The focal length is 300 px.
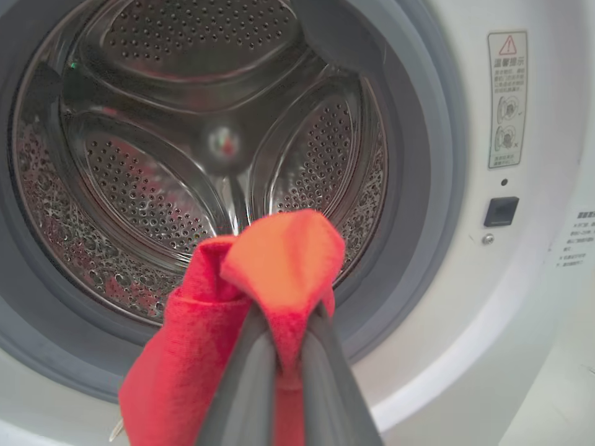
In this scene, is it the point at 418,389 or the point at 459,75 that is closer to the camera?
the point at 459,75

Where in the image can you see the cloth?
(282,254)

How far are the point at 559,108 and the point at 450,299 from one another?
0.13m

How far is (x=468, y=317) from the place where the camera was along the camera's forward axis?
0.724ft

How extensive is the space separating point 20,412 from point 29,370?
40mm

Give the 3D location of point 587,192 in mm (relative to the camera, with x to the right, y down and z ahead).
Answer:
(177, -18, 188)

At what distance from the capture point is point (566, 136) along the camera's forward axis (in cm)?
17.7

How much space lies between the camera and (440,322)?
22.1 centimetres

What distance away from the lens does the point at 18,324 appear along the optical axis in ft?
0.54

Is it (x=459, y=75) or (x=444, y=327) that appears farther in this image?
(x=444, y=327)

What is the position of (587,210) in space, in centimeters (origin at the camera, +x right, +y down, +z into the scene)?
(18.1, -0.8, 19.2)

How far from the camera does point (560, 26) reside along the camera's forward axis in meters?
0.16

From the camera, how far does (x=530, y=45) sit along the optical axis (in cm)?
16.0

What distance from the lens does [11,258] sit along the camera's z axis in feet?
0.58

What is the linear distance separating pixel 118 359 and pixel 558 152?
1.038ft

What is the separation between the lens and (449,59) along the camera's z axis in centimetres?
15.7

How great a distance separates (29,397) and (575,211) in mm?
370
